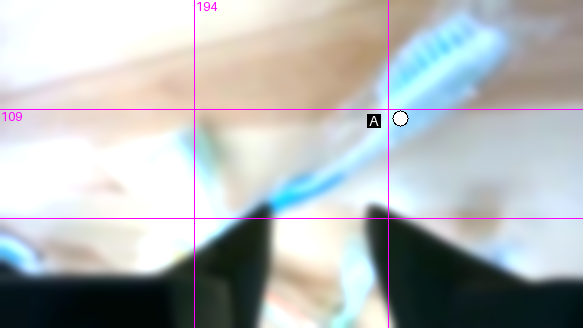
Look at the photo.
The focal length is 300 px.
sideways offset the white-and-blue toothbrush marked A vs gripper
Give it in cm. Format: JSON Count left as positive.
{"left_cm": -2.0}
